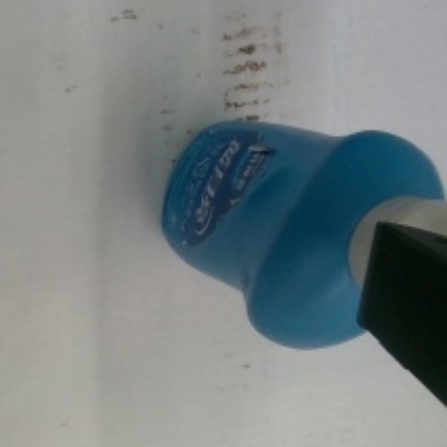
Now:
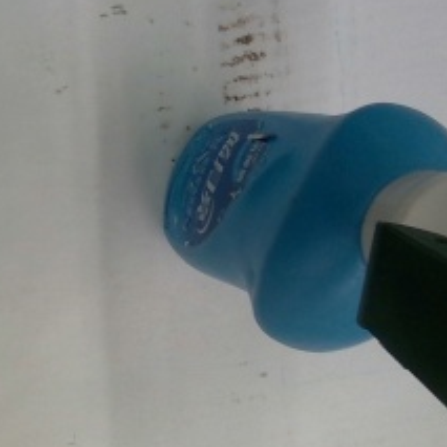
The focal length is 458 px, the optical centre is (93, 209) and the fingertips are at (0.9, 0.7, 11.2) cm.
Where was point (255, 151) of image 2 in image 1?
[255, 162]
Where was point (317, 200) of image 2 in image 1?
[310, 214]
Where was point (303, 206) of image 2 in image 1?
[297, 219]
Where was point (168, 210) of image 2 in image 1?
[167, 209]
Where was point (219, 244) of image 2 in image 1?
[216, 246]
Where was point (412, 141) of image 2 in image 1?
[399, 169]
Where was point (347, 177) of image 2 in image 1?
[339, 197]
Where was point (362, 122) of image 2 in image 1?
[355, 148]
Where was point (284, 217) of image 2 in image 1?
[279, 227]
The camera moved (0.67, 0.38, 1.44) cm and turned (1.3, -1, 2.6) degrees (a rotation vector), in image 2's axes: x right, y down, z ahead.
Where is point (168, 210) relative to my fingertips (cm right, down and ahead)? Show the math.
Same point in image 1: (167, 209)
Lens distortion: small
Corrected for the turn = (167, 209) rotated by (-1.3, 1, -2.6) degrees = (175, 216)
Shift in x = 175 − 168 = 7 px, too small to triangulate
Depth ≈ 28.6 cm
Right of the camera = (x − centre x) × depth ÷ focal length = (168 − 93) × 28.6 ÷ 458 = 4.7 cm
Down from the camera = (y − centre y) × depth ÷ focal length = (210 − 209) × 28.6 ÷ 458 = 0.1 cm
From the fingertips = (right, down, depth) − fingertips = (4.7, 0.1, 28.6) − (0.9, 0.7, 11.2) = (3.8, -0.6, 17.4) cm
Is that point where the fingertips would close? no
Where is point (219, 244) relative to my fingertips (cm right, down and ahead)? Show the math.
Same point in image 1: (216, 246)
Lens distortion: small
Corrected for the turn = (216, 246) rotated by (-1.3, 1, -2.6) degrees = (227, 251)
Shift in x = 227 − 219 = 8 px, too small to triangulate
Depth ≈ 20.7 cm
Right of the camera = (x − centre x) × depth ÷ focal length = (219 − 93) × 20.7 ÷ 458 = 5.7 cm
Down from the camera = (y − centre y) × depth ÷ focal length = (244 − 209) × 20.7 ÷ 458 = 1.6 cm
From the fingertips = (right, down, depth) − fingertips = (5.7, 1.6, 20.7) − (0.9, 0.7, 11.2) = (4.8, 0.9, 9.5) cm
Is that point where the fingertips would close? no
